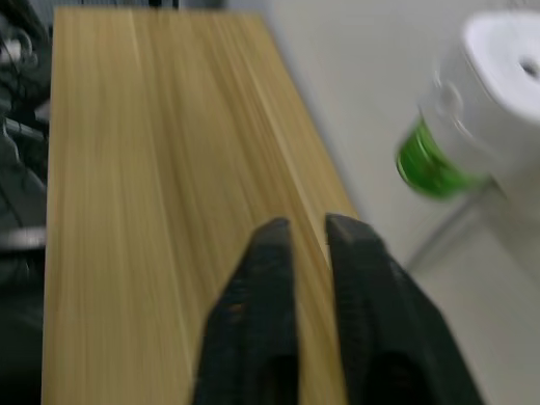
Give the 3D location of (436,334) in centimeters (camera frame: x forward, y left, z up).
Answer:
(6.6, -2.7, -2.1)

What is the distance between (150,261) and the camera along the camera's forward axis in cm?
32.7

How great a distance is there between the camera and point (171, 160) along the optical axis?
1.313 ft

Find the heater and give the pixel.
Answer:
(523, 93)

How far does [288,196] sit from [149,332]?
0.18 metres

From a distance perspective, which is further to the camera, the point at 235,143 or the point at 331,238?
the point at 235,143

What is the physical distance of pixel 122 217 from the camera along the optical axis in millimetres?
347

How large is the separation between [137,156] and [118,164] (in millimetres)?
20

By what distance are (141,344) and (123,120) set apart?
0.23 metres

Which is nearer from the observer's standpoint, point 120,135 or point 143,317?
point 143,317

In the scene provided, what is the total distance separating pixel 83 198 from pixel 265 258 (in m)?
0.32

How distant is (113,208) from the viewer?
351 mm

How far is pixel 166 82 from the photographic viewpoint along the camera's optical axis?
46.4 cm

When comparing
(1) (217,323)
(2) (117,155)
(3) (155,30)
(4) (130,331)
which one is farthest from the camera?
(3) (155,30)

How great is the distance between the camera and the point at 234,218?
0.37 metres

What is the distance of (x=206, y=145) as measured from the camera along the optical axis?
0.42m

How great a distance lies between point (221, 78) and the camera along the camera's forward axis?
48.9cm

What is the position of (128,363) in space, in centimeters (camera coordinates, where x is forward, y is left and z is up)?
(27.6, 9.5, -10.9)
